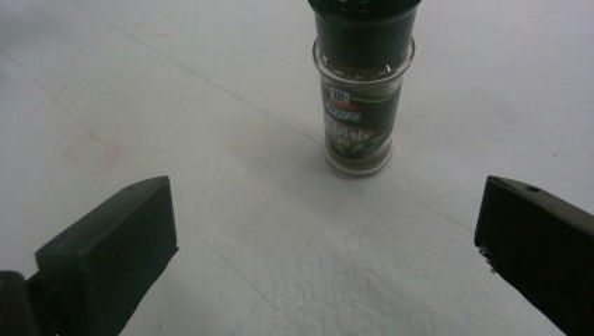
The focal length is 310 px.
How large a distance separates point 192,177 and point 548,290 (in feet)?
0.604

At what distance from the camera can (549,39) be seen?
0.741ft

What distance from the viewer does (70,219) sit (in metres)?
0.196

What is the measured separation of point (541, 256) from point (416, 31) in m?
0.227

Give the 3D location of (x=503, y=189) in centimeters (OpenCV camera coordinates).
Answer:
(5.5, 0.6, 8.1)

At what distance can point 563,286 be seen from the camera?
67 millimetres

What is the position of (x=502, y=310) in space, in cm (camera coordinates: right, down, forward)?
(9.5, 6.6, 13.9)

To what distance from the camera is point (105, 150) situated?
224 mm

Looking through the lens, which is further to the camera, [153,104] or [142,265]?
[153,104]

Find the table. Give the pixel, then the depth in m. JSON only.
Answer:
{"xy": [231, 90], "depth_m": 0.241}

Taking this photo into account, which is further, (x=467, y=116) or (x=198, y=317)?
(x=467, y=116)

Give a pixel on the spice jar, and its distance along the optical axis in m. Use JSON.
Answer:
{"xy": [360, 90], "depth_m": 0.125}

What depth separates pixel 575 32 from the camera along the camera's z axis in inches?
8.92

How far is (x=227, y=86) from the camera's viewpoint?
0.244 m

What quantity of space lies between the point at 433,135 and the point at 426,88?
0.042 metres

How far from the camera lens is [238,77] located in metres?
0.248

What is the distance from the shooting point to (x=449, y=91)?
21.2cm

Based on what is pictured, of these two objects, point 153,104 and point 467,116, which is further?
point 153,104

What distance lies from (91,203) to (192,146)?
75mm
